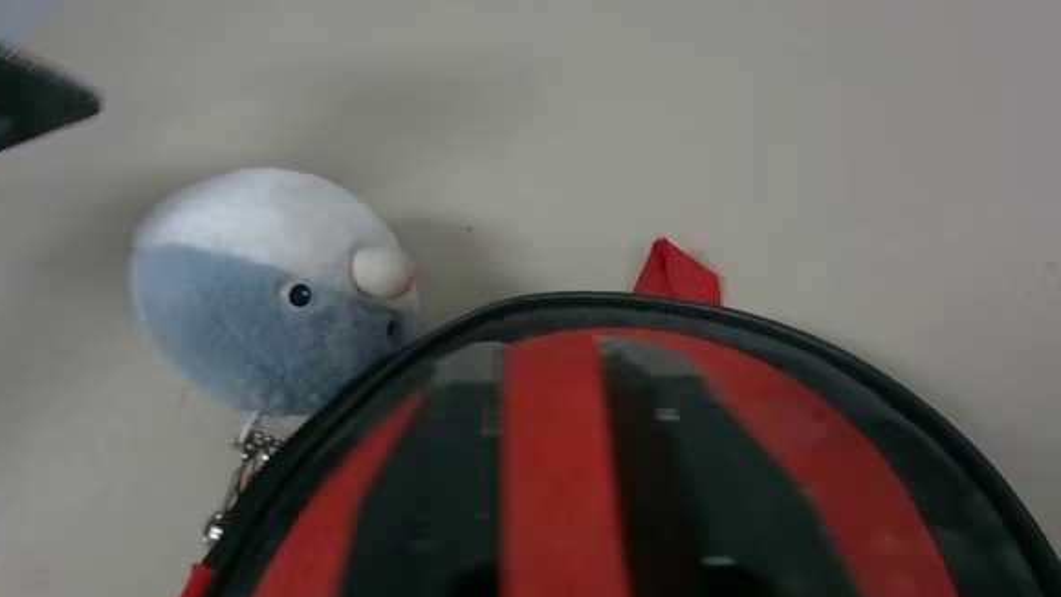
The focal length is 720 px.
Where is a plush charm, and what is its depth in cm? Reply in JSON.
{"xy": [264, 292], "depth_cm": 17.5}
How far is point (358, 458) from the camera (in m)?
0.163
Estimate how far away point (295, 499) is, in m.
0.163
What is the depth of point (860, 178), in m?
0.205
